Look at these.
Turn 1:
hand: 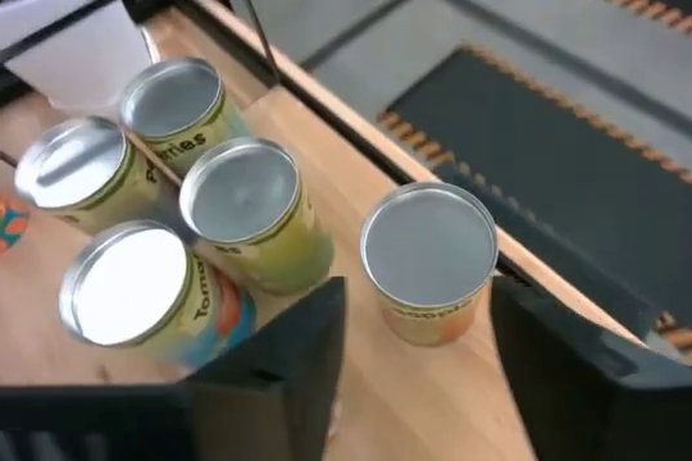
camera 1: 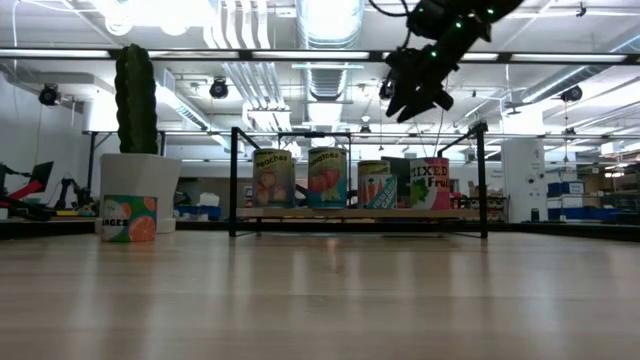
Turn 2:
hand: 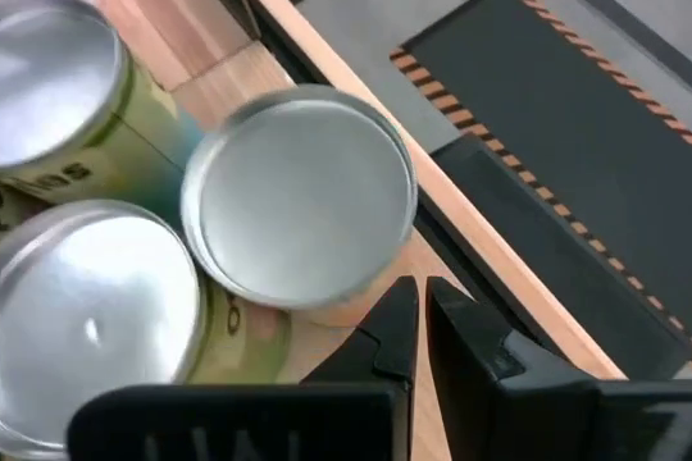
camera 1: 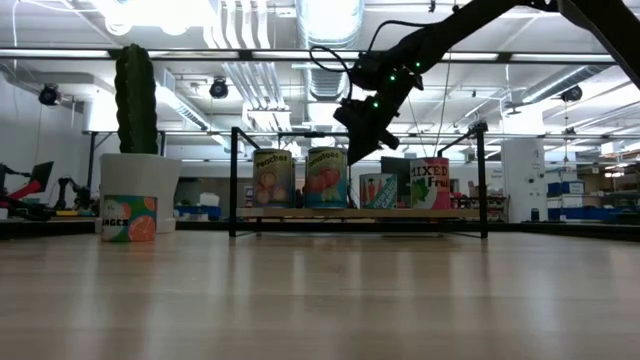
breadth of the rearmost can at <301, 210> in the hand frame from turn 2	66mm
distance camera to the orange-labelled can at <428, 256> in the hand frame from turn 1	196mm
